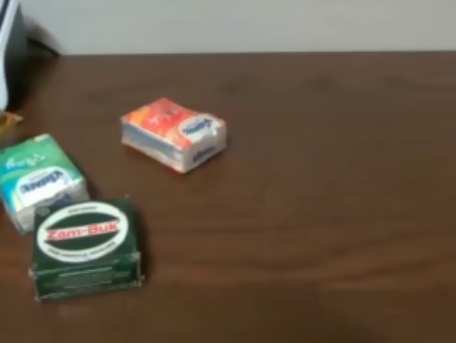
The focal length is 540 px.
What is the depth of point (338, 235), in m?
0.349
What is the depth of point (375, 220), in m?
0.360
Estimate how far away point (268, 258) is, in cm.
33.4
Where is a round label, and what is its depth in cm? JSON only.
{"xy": [82, 232], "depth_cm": 32.6}
